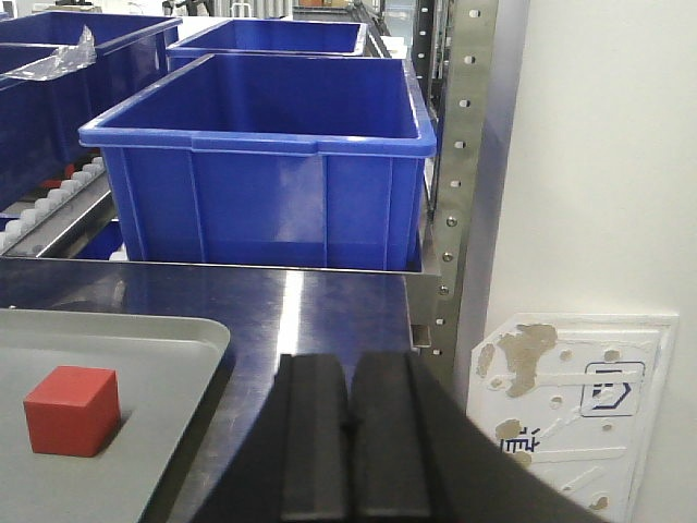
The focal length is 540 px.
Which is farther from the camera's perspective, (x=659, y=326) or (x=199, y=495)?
(x=659, y=326)

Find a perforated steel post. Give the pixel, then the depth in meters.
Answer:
(462, 165), 0.674 meters

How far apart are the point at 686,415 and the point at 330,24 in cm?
110.2

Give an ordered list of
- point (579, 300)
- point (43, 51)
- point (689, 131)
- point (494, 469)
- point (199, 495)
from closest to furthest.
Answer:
point (494, 469) → point (199, 495) → point (689, 131) → point (579, 300) → point (43, 51)

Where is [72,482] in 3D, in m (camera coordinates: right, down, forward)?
(-0.146, 0.127, 0.288)

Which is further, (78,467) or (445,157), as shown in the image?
(445,157)

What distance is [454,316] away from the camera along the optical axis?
2.426 feet

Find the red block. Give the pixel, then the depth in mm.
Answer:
(72, 409), 291 mm

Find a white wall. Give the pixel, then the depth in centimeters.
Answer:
(609, 165), 75.7 centimeters

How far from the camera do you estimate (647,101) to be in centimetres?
72.6

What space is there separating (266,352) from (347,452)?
345mm

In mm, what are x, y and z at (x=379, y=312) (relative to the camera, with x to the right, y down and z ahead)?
(29, 62, 483)

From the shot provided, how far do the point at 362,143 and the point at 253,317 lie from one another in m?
0.193

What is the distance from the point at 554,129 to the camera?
0.743m

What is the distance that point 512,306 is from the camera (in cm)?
82.4

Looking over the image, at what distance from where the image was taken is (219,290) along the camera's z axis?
52.2cm

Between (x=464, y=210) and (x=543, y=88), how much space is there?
8.04 inches

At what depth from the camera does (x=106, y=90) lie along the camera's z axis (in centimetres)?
103.0

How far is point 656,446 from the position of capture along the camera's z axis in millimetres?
897

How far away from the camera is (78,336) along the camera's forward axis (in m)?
0.423
